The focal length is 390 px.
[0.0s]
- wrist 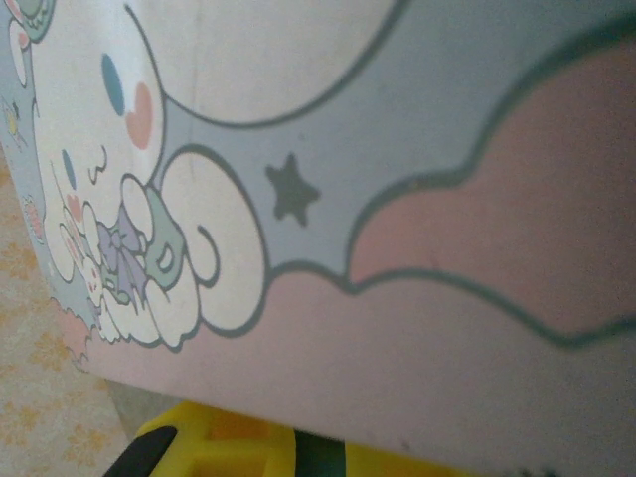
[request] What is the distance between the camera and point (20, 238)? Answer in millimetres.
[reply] 584
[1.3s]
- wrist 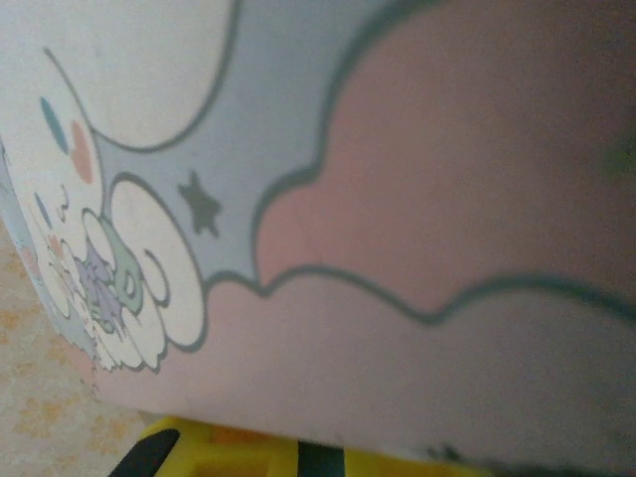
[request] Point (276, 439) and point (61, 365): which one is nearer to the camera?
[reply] point (276, 439)
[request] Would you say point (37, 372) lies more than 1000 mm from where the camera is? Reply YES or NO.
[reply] NO
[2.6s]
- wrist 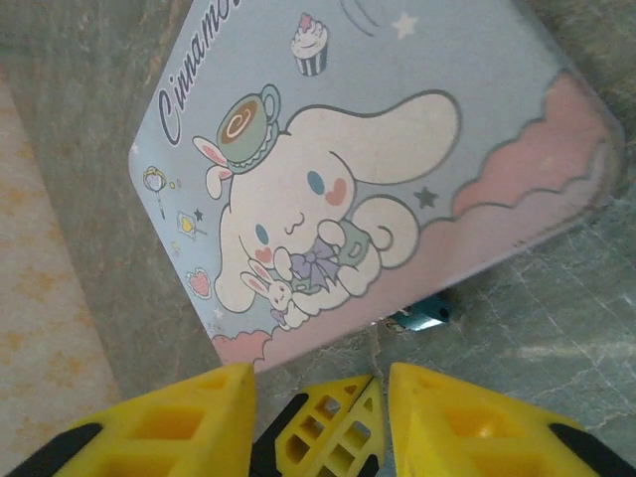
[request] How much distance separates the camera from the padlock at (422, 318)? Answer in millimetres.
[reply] 179
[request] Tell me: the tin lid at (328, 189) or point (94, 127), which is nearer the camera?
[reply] tin lid at (328, 189)
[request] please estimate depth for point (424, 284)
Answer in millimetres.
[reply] 106
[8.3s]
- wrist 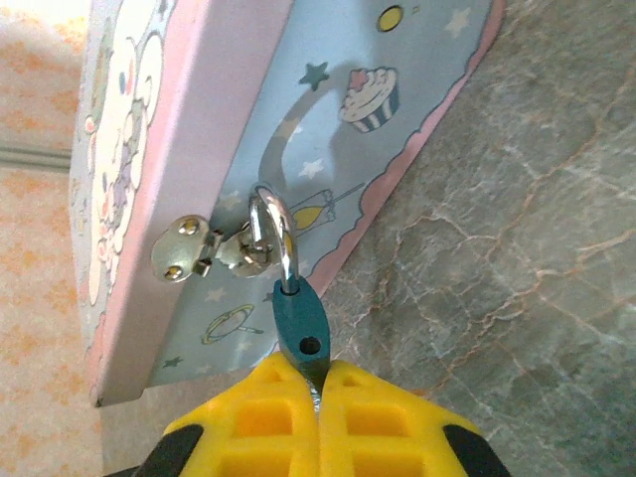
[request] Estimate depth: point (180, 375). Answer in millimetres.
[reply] 149
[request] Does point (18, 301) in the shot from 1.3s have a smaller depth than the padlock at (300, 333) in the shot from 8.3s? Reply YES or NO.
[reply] NO
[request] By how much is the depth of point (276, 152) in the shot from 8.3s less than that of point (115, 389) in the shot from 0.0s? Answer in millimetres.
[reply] 374
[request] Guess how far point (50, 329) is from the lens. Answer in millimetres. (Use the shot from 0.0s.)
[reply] 567
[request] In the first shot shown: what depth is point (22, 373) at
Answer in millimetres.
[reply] 532
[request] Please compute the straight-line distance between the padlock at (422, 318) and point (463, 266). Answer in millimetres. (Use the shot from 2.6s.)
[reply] 87
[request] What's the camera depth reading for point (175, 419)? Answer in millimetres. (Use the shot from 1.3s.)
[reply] 65
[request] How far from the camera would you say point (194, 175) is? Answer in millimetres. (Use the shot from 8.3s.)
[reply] 85
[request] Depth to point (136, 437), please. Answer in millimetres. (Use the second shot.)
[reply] 582
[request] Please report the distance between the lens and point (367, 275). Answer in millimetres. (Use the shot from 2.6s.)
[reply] 118
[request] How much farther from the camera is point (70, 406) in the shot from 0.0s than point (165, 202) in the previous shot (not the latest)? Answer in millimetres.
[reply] 362
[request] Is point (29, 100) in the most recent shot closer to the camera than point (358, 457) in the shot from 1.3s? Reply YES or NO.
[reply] NO
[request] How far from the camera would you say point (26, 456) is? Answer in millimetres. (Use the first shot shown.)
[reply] 505
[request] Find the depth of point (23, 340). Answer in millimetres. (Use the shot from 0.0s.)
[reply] 544
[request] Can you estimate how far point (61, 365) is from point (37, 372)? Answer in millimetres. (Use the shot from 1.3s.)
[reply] 28
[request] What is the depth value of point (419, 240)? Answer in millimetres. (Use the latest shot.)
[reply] 119
